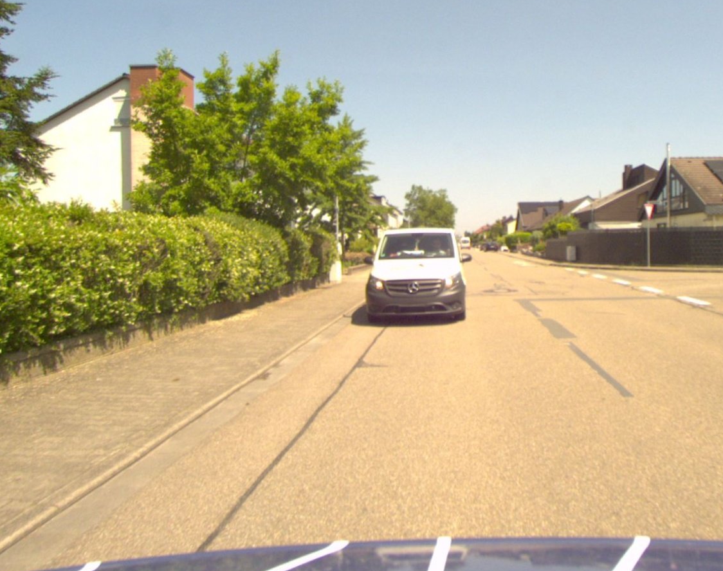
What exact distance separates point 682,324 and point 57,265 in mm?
10198

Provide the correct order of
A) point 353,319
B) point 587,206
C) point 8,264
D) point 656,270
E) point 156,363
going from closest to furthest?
1. point 8,264
2. point 156,363
3. point 353,319
4. point 656,270
5. point 587,206

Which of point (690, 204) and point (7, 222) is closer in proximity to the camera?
point (7, 222)

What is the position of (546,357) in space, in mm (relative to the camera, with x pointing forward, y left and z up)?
(8089, -2680, -1016)

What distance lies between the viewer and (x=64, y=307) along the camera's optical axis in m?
7.17

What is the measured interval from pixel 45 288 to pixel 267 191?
8964 mm

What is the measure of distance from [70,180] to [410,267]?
71.0 feet

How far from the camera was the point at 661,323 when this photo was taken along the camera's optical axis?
10.8 metres

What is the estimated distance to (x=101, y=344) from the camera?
830 cm

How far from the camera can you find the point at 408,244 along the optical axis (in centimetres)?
1279

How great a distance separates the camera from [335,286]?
21.7 metres

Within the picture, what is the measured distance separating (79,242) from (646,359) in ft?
24.7

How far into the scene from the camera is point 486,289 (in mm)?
19162

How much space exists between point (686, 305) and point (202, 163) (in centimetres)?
1208

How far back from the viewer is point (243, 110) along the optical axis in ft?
55.6

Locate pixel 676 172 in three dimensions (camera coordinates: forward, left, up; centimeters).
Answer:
(3415, -2007, 711)

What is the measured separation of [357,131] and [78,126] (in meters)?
14.3

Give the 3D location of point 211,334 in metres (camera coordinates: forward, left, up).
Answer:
(11.13, 2.57, -0.84)

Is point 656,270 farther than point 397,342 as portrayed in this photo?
Yes

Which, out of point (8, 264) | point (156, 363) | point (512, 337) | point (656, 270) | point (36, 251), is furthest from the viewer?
point (656, 270)

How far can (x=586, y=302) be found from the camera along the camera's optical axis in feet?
47.8

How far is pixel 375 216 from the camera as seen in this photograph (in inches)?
1328
